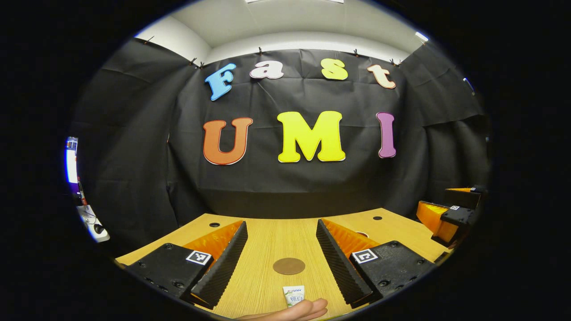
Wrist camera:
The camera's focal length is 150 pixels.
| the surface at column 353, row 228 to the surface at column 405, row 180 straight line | 49.5 centimetres |
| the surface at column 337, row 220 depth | 61.5 centimetres |
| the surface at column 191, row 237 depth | 39.1 centimetres |
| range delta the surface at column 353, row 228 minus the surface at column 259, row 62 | -18.6 centimetres |
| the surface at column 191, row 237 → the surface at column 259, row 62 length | 112.6 centimetres |
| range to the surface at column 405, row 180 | 62.5 centimetres |
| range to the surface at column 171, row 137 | 58.8 centimetres |
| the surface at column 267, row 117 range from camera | 68.4 centimetres |
